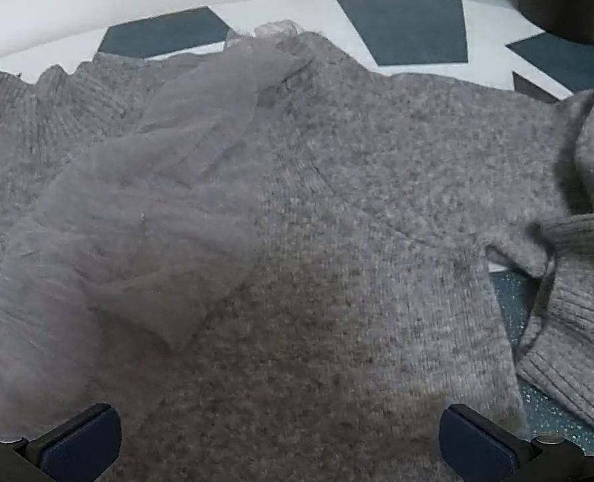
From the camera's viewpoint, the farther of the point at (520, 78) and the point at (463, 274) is the point at (520, 78).
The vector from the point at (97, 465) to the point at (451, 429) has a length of 3.6 inches.
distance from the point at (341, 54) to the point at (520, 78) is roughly 4.8 inches
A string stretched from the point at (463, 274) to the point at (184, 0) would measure 12.5 inches.
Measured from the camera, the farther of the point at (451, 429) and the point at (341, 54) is the point at (341, 54).
